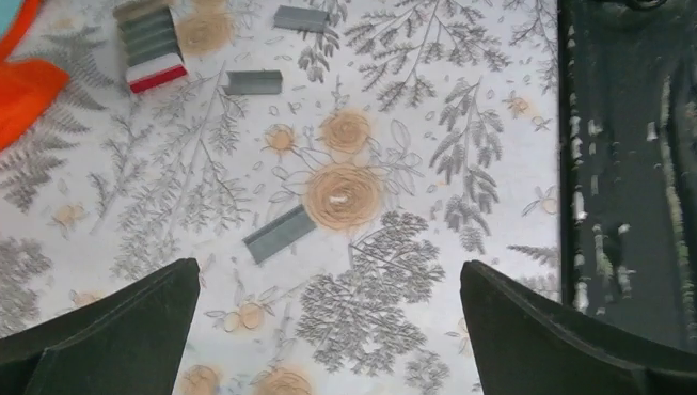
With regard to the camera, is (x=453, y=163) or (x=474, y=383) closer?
(x=474, y=383)

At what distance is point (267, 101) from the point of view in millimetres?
284

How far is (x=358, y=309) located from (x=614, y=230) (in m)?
0.13

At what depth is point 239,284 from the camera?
228 millimetres

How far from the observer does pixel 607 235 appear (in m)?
0.22

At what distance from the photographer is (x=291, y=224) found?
0.790ft

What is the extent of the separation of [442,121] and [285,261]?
117mm

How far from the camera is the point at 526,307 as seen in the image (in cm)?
10.1

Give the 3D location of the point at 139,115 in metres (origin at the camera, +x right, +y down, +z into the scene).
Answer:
(-0.135, -0.053, 0.293)

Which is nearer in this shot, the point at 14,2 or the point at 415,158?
the point at 415,158

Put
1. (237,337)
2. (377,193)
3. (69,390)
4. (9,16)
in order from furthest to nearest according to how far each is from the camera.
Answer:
(9,16) > (377,193) > (237,337) > (69,390)

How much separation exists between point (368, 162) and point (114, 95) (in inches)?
7.20

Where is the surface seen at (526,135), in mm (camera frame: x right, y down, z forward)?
(96, -33, 249)

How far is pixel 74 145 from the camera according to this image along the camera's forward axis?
11.34 inches

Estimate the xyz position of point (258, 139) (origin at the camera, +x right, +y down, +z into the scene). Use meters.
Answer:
(-0.053, -0.034, 0.271)

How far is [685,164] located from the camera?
0.749 feet

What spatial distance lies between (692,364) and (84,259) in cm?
26.5

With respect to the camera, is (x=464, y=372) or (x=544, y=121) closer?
(x=464, y=372)

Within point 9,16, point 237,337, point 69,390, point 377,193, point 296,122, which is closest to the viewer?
point 69,390

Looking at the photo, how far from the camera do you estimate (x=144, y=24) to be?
32.5 centimetres

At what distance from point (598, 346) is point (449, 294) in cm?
13.5

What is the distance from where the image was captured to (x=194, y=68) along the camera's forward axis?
0.31m

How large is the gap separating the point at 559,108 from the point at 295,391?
7.94 inches
